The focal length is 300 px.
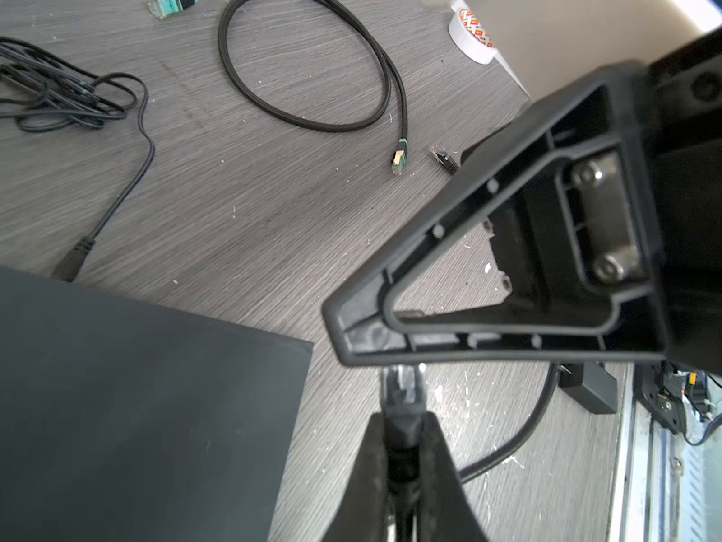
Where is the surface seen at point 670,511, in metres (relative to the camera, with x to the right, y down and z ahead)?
(0.311, 0.228, 0.275)

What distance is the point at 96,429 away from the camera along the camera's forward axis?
0.15 meters

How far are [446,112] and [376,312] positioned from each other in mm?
394

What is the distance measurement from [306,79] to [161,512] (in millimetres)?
326

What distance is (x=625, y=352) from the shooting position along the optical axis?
0.06 meters

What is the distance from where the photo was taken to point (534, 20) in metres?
0.08

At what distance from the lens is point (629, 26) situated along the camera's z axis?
0.217 feet

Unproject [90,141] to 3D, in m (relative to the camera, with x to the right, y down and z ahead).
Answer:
(-0.174, -0.079, 0.219)

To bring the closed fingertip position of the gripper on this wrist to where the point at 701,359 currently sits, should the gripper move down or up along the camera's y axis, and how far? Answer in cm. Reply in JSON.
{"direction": "up", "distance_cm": 2.9}

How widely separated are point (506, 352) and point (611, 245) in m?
0.03

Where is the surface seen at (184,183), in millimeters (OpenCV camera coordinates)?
(-123, -59, 230)

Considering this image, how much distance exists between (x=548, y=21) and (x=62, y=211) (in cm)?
25.8

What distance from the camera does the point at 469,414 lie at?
0.792ft

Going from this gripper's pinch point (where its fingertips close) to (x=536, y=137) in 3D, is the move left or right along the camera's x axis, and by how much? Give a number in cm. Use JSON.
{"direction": "right", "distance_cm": 2.5}

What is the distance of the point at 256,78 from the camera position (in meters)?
0.29

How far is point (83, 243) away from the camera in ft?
0.60

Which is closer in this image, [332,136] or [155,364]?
[155,364]

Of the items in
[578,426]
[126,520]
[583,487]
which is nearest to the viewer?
[126,520]

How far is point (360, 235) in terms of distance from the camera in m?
0.27

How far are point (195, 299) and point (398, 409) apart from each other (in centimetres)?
17.0

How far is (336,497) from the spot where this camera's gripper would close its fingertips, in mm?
128

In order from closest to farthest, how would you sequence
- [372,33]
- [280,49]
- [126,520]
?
[126,520] < [280,49] < [372,33]

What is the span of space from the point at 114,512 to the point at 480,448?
219 mm

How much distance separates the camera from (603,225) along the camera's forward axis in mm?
62

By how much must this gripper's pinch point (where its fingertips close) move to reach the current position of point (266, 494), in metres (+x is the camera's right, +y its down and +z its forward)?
(-0.057, 0.055, 0.065)

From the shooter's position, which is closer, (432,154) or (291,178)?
(291,178)

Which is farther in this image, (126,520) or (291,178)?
(291,178)
